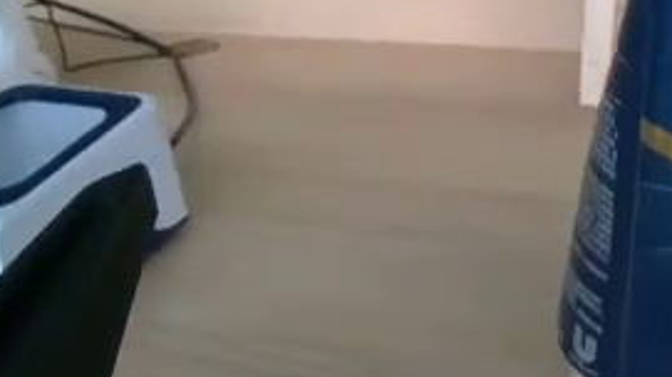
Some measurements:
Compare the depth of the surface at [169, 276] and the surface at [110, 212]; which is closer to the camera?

the surface at [110, 212]

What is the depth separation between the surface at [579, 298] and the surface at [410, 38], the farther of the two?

~39.2cm

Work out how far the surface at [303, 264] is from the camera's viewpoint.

~36.6cm

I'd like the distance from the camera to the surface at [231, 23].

~68.3cm

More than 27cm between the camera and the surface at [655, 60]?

no

